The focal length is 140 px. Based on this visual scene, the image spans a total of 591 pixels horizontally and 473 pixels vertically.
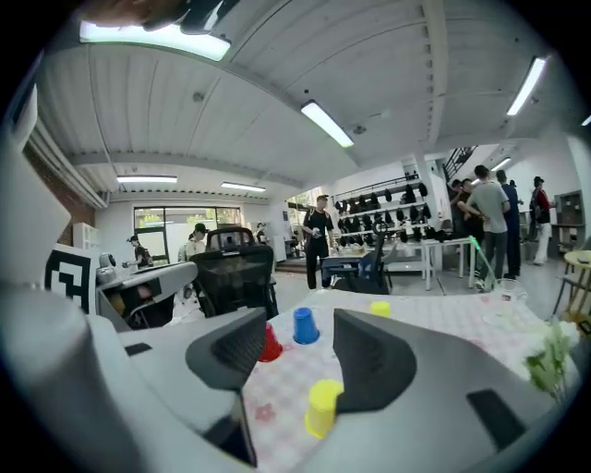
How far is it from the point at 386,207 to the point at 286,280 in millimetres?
3098

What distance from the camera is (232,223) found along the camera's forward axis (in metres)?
4.826

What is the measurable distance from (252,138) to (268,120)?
1.557 feet

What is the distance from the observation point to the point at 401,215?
7.593 feet

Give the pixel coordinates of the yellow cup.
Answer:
[323,406]

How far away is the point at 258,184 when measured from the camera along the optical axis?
4000mm

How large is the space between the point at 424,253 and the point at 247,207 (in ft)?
17.766

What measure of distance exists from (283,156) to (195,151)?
69.40 inches

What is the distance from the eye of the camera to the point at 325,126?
1.567 metres

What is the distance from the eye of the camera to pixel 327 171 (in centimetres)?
377.6

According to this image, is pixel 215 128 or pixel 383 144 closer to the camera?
pixel 215 128

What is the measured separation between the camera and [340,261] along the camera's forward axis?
2160 mm

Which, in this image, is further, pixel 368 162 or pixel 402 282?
pixel 368 162

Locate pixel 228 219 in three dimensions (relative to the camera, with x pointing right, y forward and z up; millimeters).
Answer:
(-2539, 4725, 794)

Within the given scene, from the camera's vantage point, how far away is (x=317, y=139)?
2.322 metres

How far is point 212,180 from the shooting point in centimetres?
322.6

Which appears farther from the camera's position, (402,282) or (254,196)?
(254,196)

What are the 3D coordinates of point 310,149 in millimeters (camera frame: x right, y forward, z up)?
(254, 2615, 1932)
